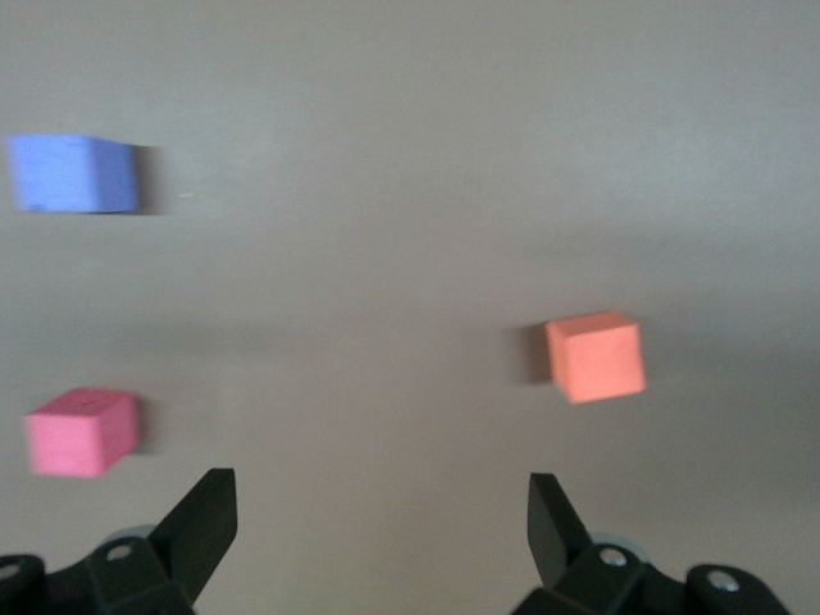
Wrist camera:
**Question:** If the wrist rolled 180 degrees so the camera is upside down, would the small matte orange foam cube @ 596,361 show up to the right or left of the block @ 83,429?
**Answer:** left

**Question:** To bring the block @ 83,429 toward the small matte orange foam cube @ 596,361, should the gripper drag it rightward in the image?
**Answer:** yes

